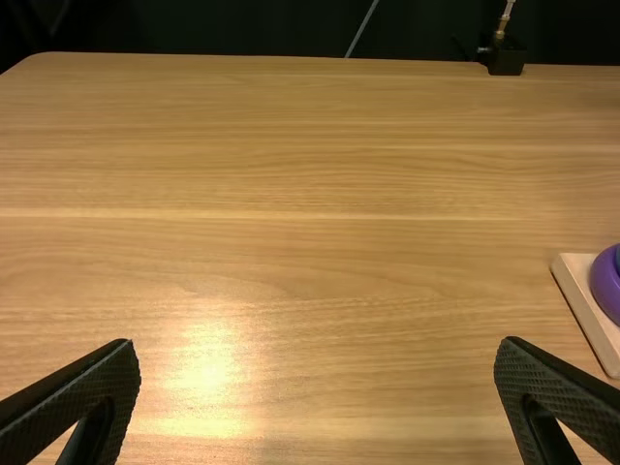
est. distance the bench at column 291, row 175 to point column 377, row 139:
11.1 cm.
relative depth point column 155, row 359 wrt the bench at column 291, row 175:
-13.2 cm.
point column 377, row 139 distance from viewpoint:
40.0 cm.
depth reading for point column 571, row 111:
46.1 cm.
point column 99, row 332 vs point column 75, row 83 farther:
Point column 75, row 83.
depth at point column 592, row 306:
23.0 cm.
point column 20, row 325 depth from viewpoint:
23.1 cm.
